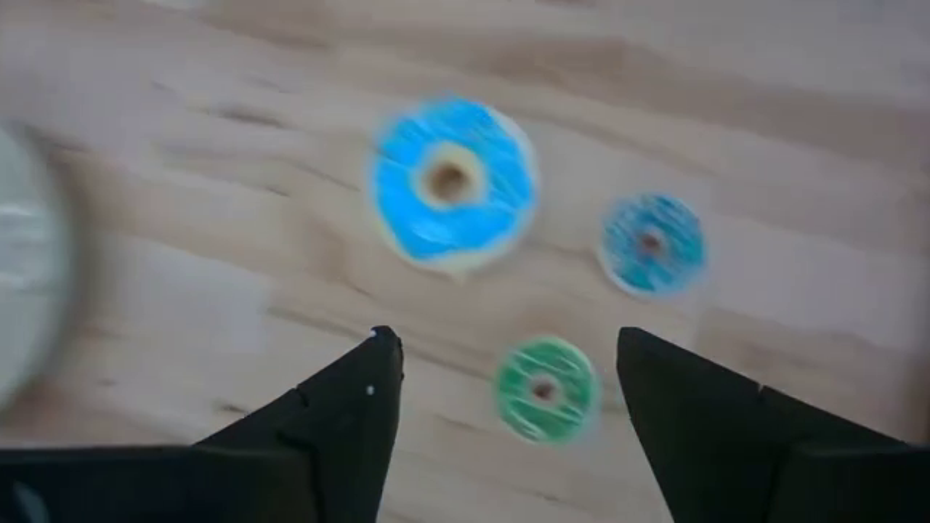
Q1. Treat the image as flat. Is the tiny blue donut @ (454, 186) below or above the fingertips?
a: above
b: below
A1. a

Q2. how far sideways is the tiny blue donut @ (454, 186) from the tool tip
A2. Left by 1.6 centimetres

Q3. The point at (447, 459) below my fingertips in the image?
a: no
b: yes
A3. b

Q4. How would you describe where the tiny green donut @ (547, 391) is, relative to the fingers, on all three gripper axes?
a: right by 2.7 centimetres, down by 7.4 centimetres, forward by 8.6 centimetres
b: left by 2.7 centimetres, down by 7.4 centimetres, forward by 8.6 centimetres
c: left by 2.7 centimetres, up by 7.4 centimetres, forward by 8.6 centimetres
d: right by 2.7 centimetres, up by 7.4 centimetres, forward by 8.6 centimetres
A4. a

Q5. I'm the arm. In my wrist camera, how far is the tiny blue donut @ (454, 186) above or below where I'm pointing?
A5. Up by 1.2 centimetres

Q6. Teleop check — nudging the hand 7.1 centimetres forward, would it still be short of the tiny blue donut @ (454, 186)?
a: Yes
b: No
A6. a

